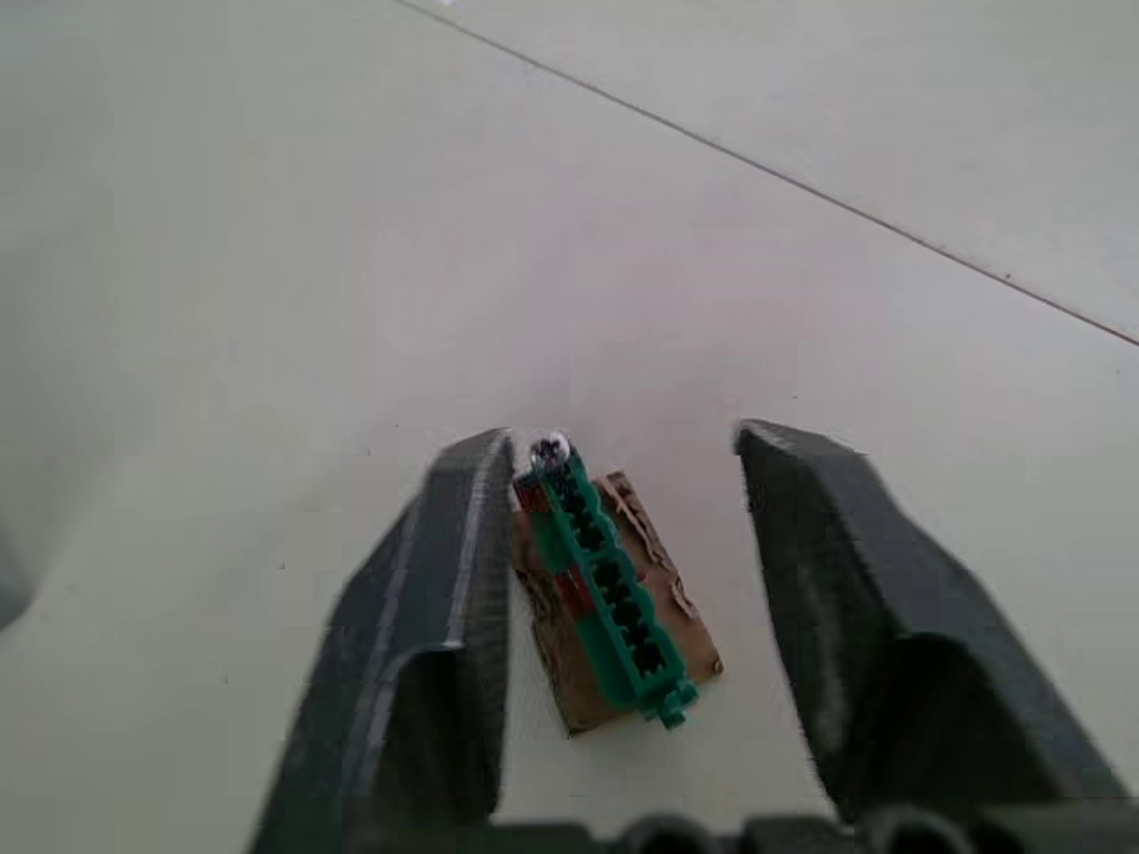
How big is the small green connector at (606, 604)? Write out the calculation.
Physical span ≈ 4.7 cm
Edges: (535, 464), (669, 727)
Apparent span = sqrt((669 - 535)^2 + (727 - 464)^2) = 295 px
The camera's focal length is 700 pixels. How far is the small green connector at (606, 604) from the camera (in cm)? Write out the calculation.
Distance = focal length * physical span / apparent span = 700 * 4.7 / 295 = 11.2 cm
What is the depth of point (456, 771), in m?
0.07
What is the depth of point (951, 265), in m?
0.16
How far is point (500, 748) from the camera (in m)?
0.07
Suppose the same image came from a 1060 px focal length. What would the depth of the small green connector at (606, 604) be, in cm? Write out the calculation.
Distance = focal length * physical span / apparent span = 1060 * 4.7 / 295 = 16.9 cm
